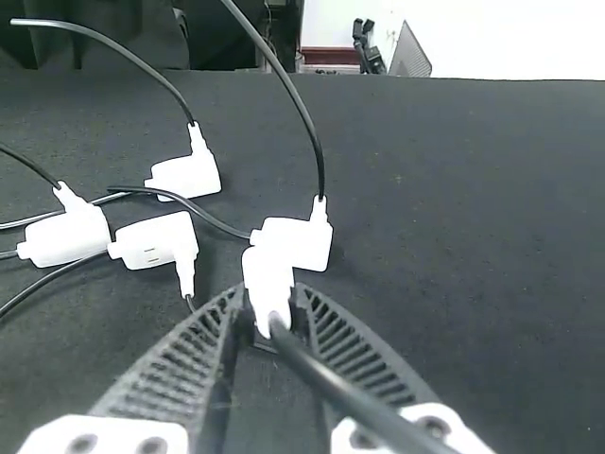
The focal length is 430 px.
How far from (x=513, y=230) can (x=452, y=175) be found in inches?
2.45

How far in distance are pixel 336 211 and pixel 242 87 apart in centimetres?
16.3

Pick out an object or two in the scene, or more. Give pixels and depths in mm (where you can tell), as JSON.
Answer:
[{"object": "white plug", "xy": [267, 280]}, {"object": "corded white block", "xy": [296, 243], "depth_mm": 286}]

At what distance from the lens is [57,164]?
33.5cm

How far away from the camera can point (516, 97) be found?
1.318ft

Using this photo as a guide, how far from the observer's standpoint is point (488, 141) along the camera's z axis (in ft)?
1.200

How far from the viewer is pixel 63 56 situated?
0.419 m

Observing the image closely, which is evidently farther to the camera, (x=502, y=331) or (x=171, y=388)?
(x=502, y=331)

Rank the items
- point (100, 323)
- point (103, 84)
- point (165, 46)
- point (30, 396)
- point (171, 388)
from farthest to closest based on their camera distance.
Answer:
point (165, 46) → point (103, 84) → point (100, 323) → point (30, 396) → point (171, 388)

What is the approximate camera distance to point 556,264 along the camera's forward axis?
0.973 feet

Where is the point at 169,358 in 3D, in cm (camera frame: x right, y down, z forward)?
(-2.7, 2.9, 9.1)

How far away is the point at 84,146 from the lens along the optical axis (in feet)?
1.140

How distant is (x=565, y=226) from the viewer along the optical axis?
0.316 metres

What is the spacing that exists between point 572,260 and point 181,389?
11.92 inches

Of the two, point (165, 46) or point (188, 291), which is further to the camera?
point (165, 46)

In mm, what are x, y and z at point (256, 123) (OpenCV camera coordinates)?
(-35, -84, 370)

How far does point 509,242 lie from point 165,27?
403 millimetres

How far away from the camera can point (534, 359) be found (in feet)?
0.843
